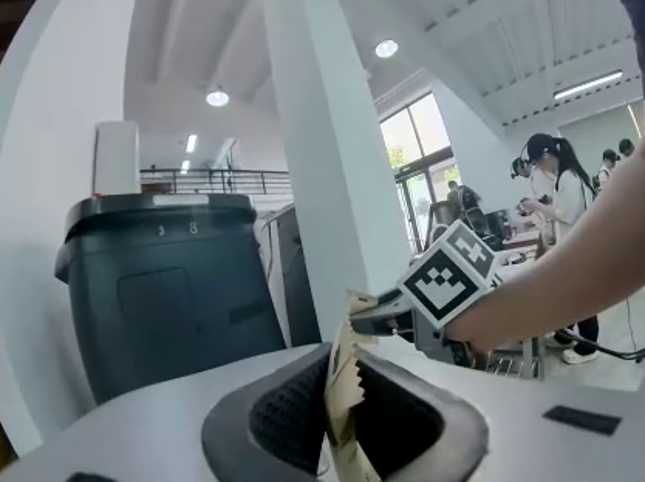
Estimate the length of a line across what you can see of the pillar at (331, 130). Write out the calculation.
True size ≈ 28.9 cm
Edge pixels: (283, 140), (378, 121)
Size in the image = sqrt((378 - 283)^2 + (140 - 121)^2) = 97 px
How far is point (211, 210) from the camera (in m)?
0.559
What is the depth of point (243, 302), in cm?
60.4
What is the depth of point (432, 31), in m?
1.709
